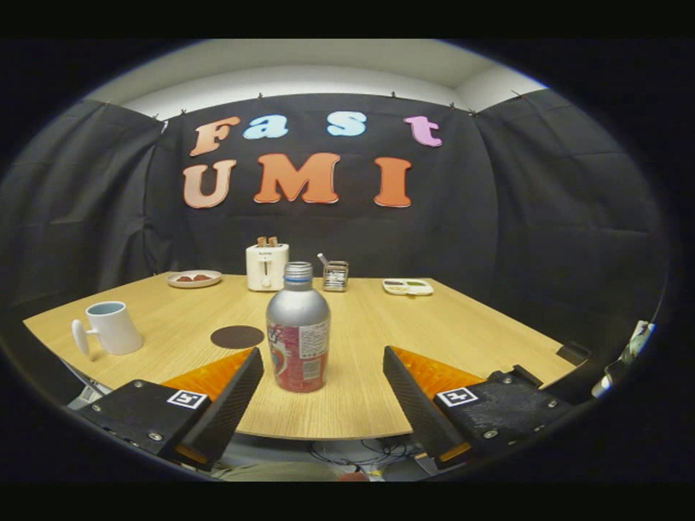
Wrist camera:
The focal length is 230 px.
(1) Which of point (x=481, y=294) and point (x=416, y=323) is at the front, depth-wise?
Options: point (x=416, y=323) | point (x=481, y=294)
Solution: point (x=416, y=323)
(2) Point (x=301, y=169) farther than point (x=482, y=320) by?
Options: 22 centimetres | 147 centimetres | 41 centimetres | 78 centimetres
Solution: 41 centimetres
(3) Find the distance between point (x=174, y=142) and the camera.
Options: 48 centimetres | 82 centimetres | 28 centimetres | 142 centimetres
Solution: 82 centimetres
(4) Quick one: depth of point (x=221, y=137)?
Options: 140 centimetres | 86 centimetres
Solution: 86 centimetres
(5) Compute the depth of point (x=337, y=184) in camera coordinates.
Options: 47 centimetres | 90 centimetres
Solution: 90 centimetres
